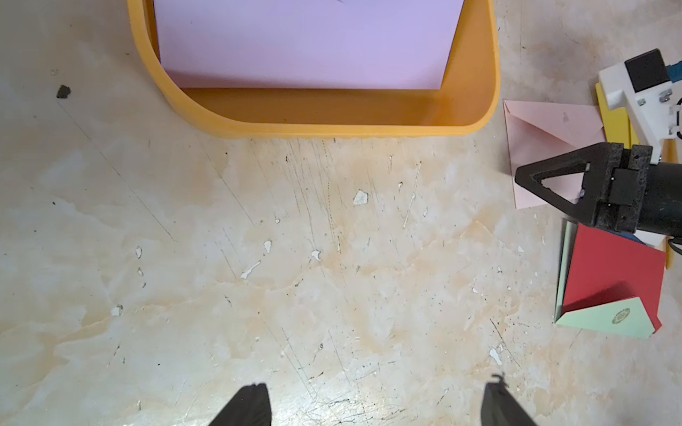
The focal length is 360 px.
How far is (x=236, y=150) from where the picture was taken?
0.800 ft

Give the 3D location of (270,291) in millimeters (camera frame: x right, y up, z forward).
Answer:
(-47, -50, 250)

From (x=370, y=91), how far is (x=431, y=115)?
0.205ft

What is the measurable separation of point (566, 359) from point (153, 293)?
422 millimetres

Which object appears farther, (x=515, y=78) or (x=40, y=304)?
(x=515, y=78)

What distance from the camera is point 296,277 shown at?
0.848 feet

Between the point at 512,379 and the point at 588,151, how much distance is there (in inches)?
8.60

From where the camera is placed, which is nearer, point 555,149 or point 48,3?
point 48,3

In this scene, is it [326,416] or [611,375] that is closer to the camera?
[326,416]

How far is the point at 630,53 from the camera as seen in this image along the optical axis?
505mm

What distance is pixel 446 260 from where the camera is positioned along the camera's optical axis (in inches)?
12.66

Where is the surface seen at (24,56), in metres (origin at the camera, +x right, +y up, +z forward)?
(-0.164, 0.077, 0.198)

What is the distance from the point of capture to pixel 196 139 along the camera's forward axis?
233 mm

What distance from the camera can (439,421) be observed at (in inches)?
12.16

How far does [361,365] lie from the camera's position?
0.278 metres

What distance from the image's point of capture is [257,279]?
9.70 inches

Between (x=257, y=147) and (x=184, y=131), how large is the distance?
0.045 metres

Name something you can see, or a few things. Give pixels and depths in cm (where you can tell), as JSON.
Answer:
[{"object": "lilac envelope", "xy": [295, 18], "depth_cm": 22.3}, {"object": "table", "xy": [183, 256], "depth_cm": 22.7}, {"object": "storage box", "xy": [295, 127]}]
